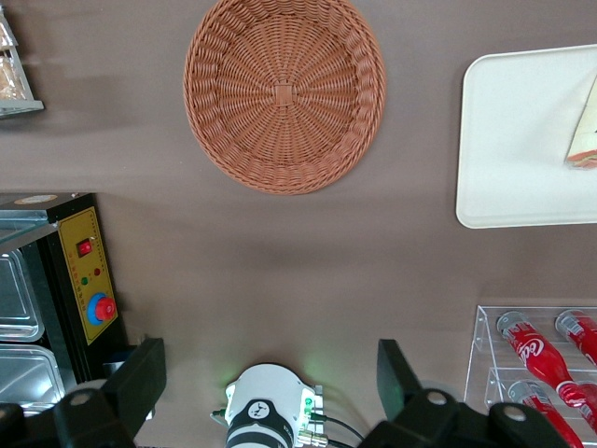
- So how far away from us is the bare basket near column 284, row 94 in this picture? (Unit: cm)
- Looks like 55.6 centimetres.
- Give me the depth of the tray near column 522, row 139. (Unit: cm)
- I'd estimate 55.6 centimetres.
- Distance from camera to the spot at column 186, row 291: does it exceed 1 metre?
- No.
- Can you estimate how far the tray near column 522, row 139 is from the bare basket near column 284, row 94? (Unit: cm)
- Just about 37.4 centimetres.
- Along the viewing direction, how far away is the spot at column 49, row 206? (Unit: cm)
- It's about 55.3 centimetres away.
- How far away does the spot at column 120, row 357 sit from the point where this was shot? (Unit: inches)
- It's roughly 27.8 inches from the lens.
